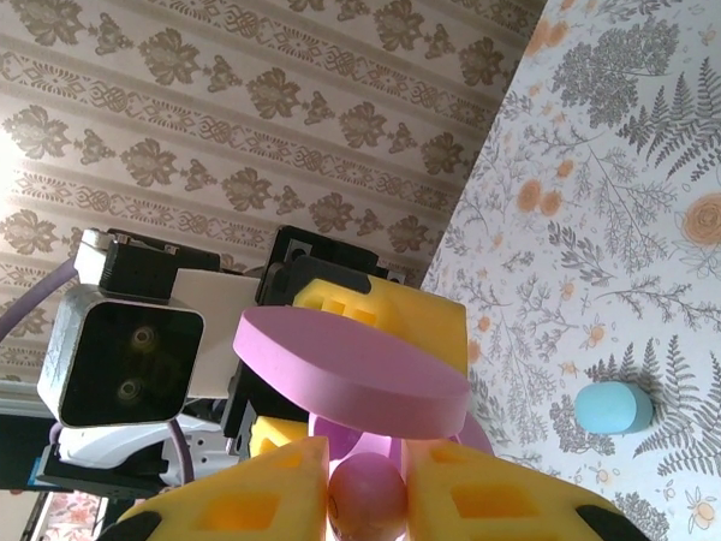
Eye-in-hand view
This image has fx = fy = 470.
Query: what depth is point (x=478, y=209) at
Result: The depth is 647 mm.
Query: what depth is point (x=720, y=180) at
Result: The depth is 355 mm.
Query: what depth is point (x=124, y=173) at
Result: The depth is 645 mm.
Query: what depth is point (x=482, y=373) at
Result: The depth is 563 mm.
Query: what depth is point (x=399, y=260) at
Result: The depth is 809 mm.
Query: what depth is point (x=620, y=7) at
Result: The depth is 486 mm.
